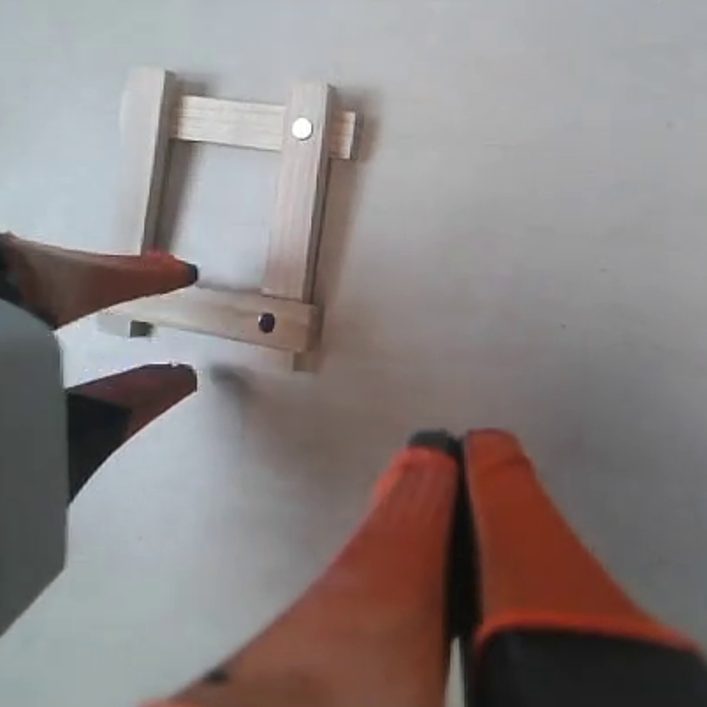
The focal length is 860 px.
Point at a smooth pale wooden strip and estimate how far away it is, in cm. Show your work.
Location: (225, 313)
Edge pixels: (214, 334), (222, 291)
Size in pixels = sqrt((222 - 214)**2 + (334 - 291)**2) = 44 px
Real size ~ 1.7 cm
Depth = focal length * real size / size in pixels = 860 * 1.7 / 44 = 33.2 cm
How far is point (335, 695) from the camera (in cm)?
6.1
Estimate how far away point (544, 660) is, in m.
0.07
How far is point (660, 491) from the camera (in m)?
0.28
